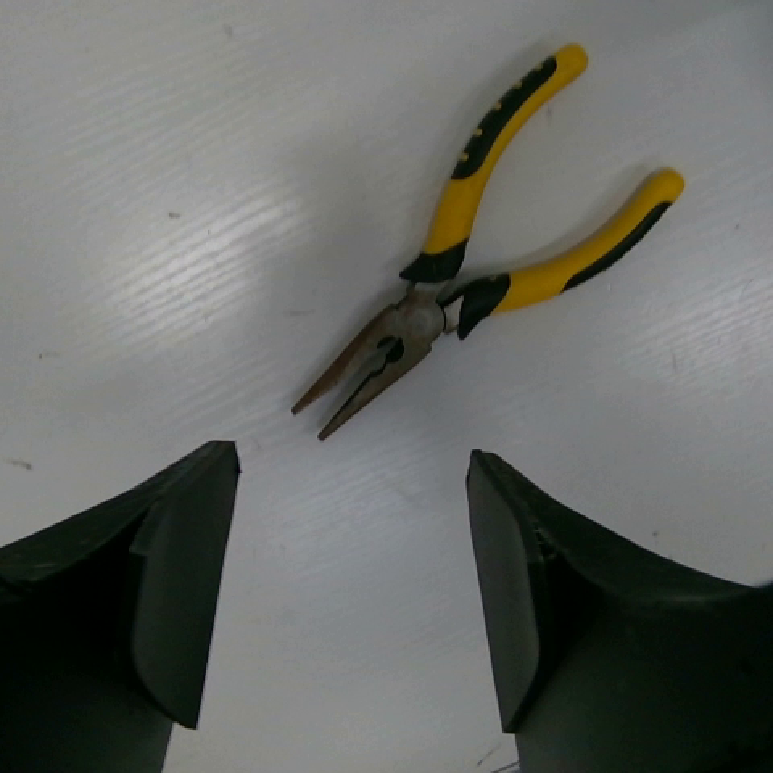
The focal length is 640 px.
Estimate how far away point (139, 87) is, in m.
0.215
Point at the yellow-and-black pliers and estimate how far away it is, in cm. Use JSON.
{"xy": [396, 338], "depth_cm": 24.1}
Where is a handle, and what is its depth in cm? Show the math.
Position in the image: (440, 261)
Edge pixels: (416, 281), (561, 49)
Size in the image = √((561 - 416)² + (281 - 49)²) = 274 px
Physical size ≈ 9.1 cm
Distance = focal length × physical size / size in the image = 640 × 9.1 / 274 = 21.3 cm
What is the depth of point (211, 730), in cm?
29.1
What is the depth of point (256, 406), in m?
0.249
